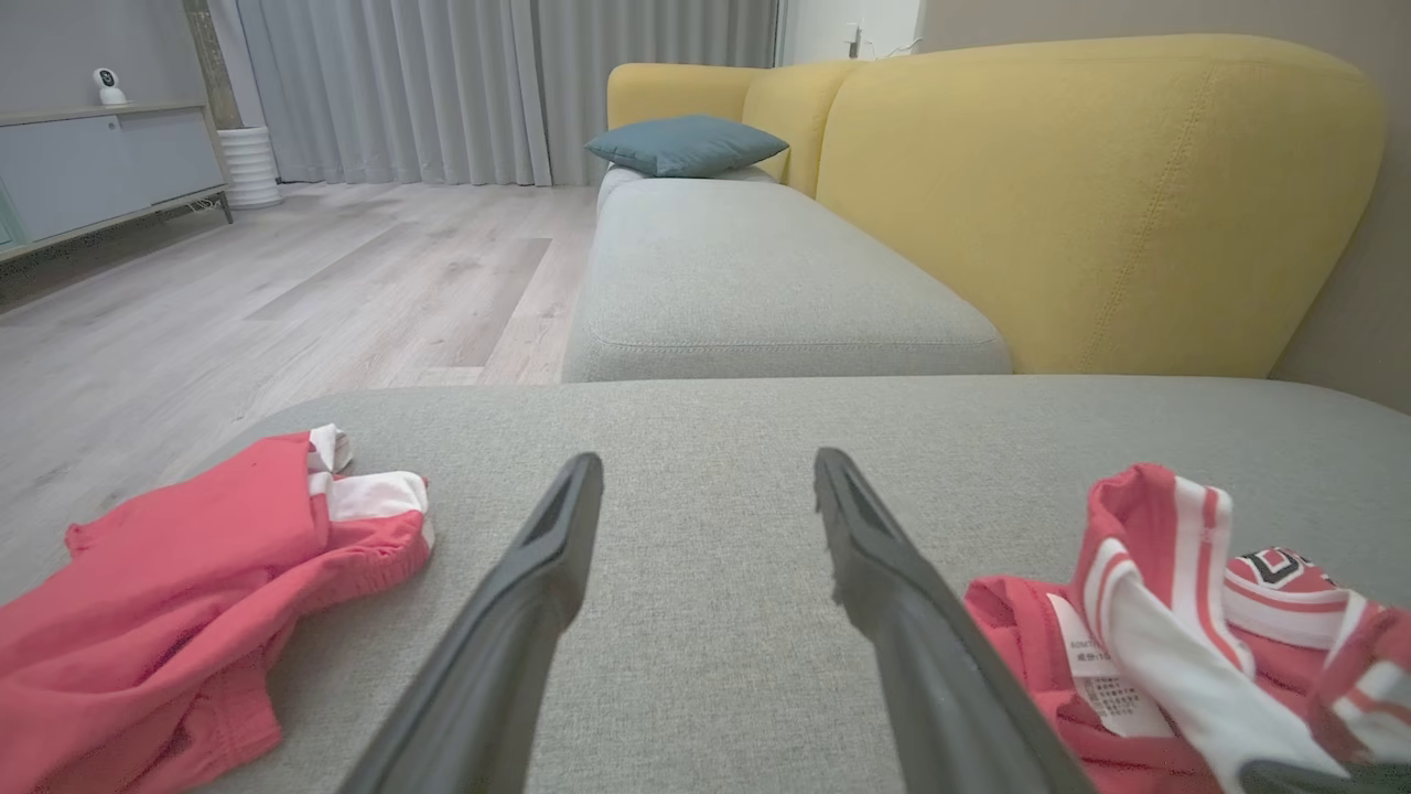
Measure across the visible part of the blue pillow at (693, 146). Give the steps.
Real span ≈ 65.6 cm
Edges: (585, 146), (787, 146)
Span in the image = 787 - 585 = 202 px
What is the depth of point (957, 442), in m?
0.36
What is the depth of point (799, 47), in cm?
270.1
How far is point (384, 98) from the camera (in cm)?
313.0
